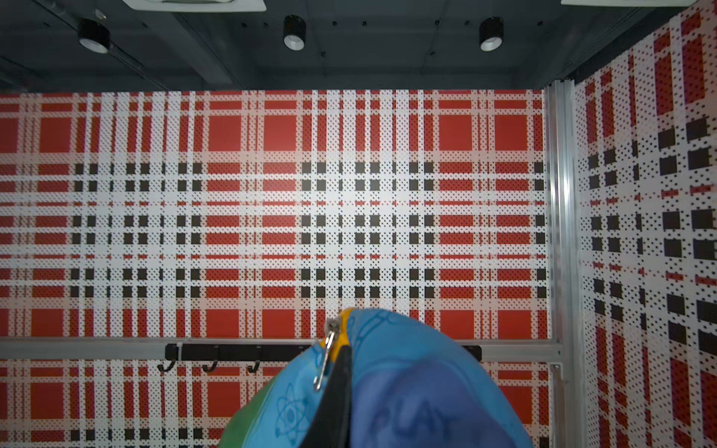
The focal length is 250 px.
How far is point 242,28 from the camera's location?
303.9 cm

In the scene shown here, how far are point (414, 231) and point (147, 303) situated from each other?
0.56 m

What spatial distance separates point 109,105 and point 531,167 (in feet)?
2.91

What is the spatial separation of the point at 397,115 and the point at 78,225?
695 mm

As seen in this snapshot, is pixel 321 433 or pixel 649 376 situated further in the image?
pixel 649 376

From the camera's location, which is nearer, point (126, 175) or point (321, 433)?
point (321, 433)

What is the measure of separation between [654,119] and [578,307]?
0.31 metres

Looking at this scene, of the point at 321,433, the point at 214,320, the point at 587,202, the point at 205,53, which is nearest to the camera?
the point at 321,433

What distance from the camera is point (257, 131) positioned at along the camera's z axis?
51.9 centimetres

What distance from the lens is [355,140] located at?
51.6 centimetres

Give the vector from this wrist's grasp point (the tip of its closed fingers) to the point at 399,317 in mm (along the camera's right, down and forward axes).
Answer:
(15, -15, 2)

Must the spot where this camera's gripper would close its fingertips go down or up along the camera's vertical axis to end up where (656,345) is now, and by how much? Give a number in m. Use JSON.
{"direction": "down", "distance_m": 0.113}

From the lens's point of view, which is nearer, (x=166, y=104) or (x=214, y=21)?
(x=166, y=104)

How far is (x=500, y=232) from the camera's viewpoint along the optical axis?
0.51 metres

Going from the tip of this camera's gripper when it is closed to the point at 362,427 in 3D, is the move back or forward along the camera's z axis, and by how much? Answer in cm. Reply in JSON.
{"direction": "back", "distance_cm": 3.3}

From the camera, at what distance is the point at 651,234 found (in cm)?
35.3

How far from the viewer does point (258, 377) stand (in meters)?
0.52

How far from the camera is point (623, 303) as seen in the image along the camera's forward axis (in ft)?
1.29

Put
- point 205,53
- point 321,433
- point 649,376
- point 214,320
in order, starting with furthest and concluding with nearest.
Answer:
point 205,53 > point 214,320 > point 649,376 > point 321,433

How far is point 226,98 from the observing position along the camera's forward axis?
52.3 centimetres

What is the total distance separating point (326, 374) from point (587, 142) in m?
0.58

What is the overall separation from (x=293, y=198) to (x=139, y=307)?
14.93 inches

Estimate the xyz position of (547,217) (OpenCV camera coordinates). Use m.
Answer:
(0.373, -0.003, 0.507)

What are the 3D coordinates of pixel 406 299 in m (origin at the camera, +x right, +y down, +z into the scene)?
(0.088, 0.151, 0.507)

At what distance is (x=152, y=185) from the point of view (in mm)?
520

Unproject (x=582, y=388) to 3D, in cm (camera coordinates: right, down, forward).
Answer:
(40.5, 29.3, 46.2)

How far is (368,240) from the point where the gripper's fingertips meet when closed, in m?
0.42
